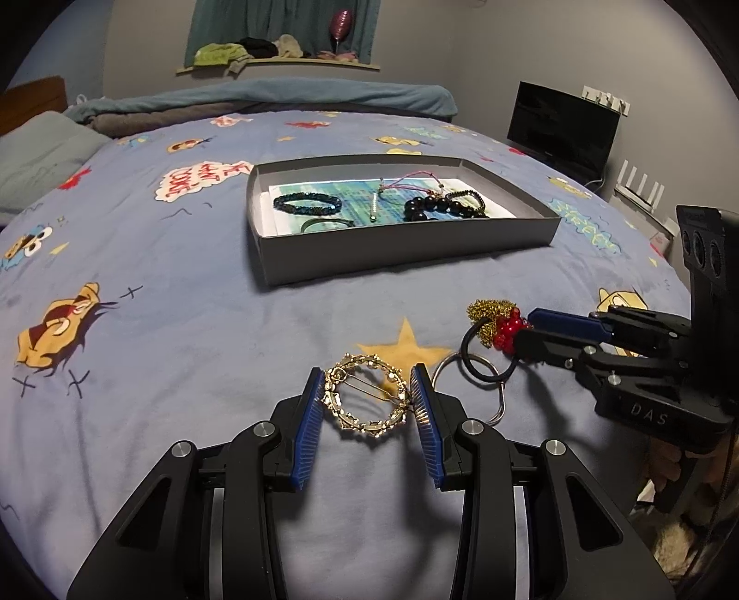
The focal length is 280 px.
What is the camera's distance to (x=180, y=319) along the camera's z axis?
0.465 feet

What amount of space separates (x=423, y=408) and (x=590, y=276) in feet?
0.85

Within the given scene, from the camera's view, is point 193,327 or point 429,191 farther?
point 429,191

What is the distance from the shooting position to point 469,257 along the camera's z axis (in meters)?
0.22

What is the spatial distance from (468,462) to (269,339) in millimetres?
114

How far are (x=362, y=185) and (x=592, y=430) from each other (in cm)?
33.5

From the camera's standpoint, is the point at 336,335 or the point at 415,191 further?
the point at 415,191

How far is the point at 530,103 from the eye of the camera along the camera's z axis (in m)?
1.21

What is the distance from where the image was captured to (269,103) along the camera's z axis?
2.848 feet

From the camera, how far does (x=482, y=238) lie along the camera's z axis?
0.704 ft

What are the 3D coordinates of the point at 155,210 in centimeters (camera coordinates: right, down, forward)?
(-24.2, -10.6, 24.1)

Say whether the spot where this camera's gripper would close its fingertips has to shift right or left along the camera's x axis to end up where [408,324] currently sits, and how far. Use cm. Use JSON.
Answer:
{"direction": "right", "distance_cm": 2.3}

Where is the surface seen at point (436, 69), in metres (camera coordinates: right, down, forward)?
(0.598, -2.116, 1.843)

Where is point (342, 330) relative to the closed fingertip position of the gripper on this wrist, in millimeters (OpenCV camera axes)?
(-14, -21, 24)

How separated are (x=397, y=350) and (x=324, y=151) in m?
0.42

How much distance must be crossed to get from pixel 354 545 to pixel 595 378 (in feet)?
0.41

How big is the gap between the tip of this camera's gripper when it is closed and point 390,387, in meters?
0.01

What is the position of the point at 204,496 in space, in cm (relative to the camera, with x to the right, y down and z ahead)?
(-4.7, 5.5, 5.8)

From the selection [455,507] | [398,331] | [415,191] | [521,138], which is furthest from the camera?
[521,138]

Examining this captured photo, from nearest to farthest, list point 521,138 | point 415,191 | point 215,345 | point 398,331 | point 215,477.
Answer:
1. point 215,477
2. point 215,345
3. point 398,331
4. point 415,191
5. point 521,138

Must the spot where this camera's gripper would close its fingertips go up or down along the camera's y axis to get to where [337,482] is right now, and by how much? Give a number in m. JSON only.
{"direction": "down", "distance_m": 0.038}

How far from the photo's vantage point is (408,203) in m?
0.27

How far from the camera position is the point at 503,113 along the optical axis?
1.47 meters

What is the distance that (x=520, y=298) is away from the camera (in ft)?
0.63

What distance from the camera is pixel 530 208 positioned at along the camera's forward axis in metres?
0.28

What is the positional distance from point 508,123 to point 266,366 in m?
2.08

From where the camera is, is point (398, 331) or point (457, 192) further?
point (457, 192)
